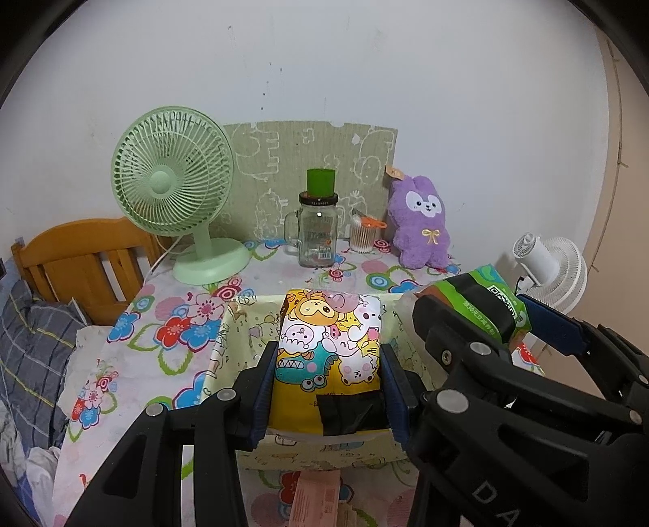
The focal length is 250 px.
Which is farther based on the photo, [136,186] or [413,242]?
[413,242]

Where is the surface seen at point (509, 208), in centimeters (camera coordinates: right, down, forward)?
(57.2, -23.7, 60.7)

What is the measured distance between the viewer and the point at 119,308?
60.8 centimetres

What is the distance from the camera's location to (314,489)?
0.163 m

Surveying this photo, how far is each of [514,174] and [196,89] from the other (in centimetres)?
87.5

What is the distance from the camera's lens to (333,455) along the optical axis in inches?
5.99

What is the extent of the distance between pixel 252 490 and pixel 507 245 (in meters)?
0.914

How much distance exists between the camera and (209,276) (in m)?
0.433

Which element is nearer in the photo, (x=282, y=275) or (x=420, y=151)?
(x=282, y=275)

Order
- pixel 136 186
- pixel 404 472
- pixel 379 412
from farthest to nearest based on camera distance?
pixel 136 186 → pixel 404 472 → pixel 379 412

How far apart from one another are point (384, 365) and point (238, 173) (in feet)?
1.760

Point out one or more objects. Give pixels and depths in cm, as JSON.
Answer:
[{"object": "yellow cartoon-print soft pack", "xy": [331, 353], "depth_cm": 10.7}, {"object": "pale fabric storage box", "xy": [221, 345], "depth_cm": 19.7}, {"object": "floral-cloth table", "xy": [134, 365], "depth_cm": 26.1}]

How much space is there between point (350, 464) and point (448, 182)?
25.07 inches

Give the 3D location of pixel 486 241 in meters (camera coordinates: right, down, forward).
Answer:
(0.500, -0.134, 0.665)

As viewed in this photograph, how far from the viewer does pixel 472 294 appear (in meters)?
0.112

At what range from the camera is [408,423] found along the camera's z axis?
6.5 centimetres

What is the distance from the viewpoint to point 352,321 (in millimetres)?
120

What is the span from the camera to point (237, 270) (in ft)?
1.526
